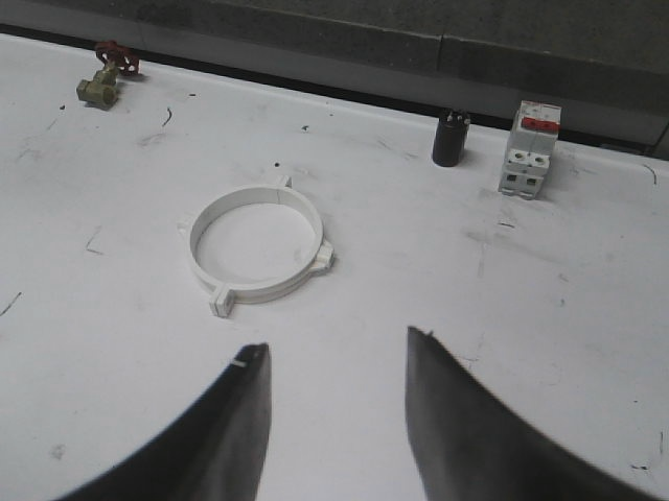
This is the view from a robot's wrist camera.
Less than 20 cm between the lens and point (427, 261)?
no
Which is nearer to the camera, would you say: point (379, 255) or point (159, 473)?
point (159, 473)
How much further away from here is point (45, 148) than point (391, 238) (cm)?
8 cm
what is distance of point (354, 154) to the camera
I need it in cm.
53 cm
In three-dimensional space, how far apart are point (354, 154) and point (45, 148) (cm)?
33 cm
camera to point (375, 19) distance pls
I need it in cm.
52 cm
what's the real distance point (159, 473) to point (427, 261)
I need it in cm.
40 cm
